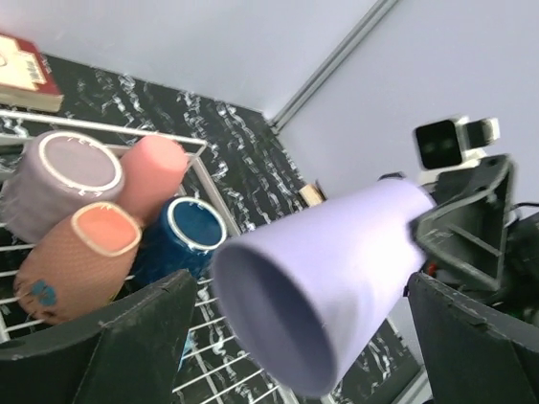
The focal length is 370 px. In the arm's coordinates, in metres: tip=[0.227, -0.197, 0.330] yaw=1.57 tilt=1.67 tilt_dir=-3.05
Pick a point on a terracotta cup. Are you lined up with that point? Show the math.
Terracotta cup: at (73, 273)
Where the gripper would land, going straight down: (303, 281)
Offset right in the image ≈ -0.070 m
Offset up in the image ≈ 0.100 m
Image right, in the arm's axes = (cos(yaw), sin(yaw)) = (cos(1.57), sin(1.57)) = (0.001, 1.000)
Image up, in the arm's axes = (-sin(yaw), cos(yaw)) = (-1.000, 0.001)
Move = offset right × image right + offset up × image up = -0.070 × (0.001, 1.000) + 0.100 × (-1.000, 0.001) = (-0.100, -0.070) m
Target = tip + move = (0.227, -0.197) + (-0.100, -0.070) = (0.127, -0.267) m
Length of the move = √((-0.100)² + (-0.070)²) = 0.122 m
Lined up (within 0.02 m)? 0.122 ≥ 0.02, so no
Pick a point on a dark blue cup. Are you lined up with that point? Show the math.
Dark blue cup: at (182, 239)
Where the gripper would land, going straight down: (303, 281)
Offset right in the image ≈ -0.002 m
Offset up in the image ≈ 0.178 m
Image right, in the arm's axes = (cos(yaw), sin(yaw)) = (cos(1.57), sin(1.57)) = (0.001, 1.000)
Image up, in the arm's axes = (-sin(yaw), cos(yaw)) = (-1.000, 0.001)
Move = offset right × image right + offset up × image up = -0.002 × (0.001, 1.000) + 0.178 × (-1.000, 0.001) = (-0.178, -0.002) m
Target = tip + move = (0.227, -0.197) + (-0.178, -0.002) = (0.049, -0.199) m
Length of the move = √((-0.178)² + (-0.002)²) = 0.178 m
Lined up (within 0.02 m)? 0.178 ≥ 0.02, so no
